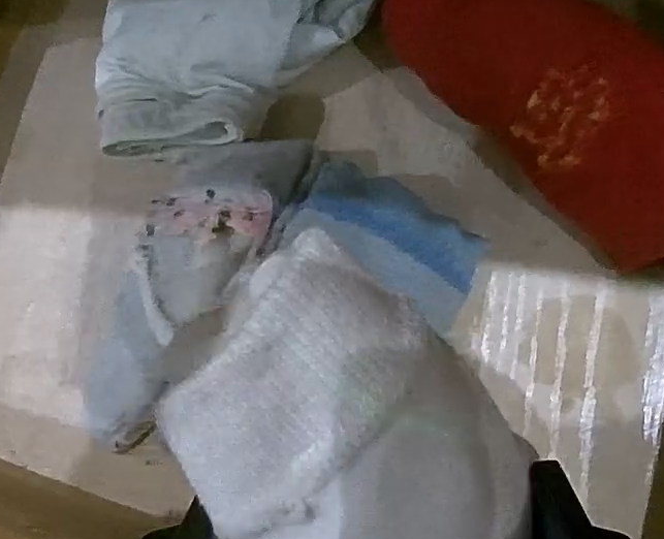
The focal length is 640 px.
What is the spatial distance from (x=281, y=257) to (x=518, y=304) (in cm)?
13.6

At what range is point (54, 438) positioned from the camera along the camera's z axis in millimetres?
246

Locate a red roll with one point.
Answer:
[586, 105]

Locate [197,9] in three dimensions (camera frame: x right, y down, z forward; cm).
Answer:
(-5.0, -9.6, 21.7)

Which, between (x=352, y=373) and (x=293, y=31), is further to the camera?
(x=293, y=31)

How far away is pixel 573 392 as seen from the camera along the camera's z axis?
0.199 m

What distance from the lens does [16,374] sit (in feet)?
0.847

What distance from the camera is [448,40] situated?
7.51 inches

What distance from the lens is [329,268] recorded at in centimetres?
9.6

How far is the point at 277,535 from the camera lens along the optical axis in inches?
3.60

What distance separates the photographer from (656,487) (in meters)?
0.183

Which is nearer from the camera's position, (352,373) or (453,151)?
(352,373)

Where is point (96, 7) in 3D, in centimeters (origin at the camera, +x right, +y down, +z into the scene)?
(-12.3, -13.6, 29.5)

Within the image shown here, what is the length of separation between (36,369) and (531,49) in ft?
0.758

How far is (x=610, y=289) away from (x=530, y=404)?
0.048 meters

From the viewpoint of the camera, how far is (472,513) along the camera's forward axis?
95mm

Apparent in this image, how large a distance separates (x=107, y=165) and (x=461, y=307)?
0.164 metres
